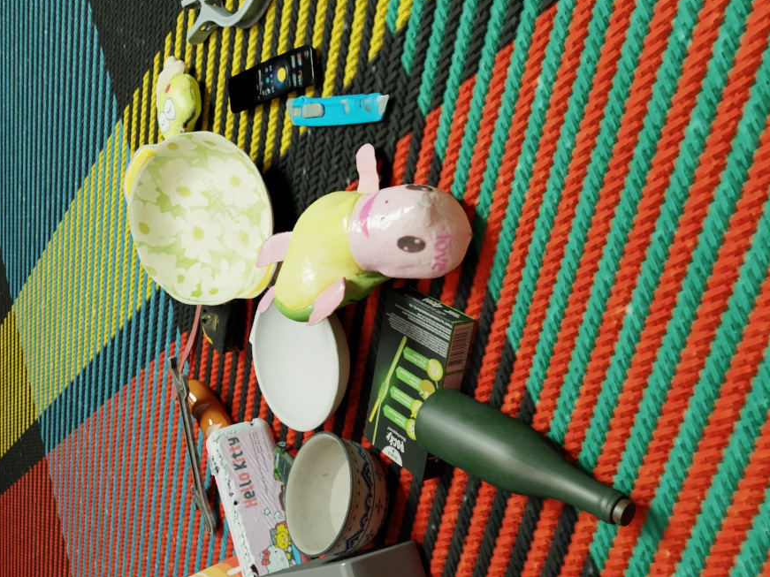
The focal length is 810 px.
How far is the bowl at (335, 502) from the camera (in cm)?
77.0
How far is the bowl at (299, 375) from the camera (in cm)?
82.0
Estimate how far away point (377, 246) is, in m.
0.663
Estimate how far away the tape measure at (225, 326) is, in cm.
97.2
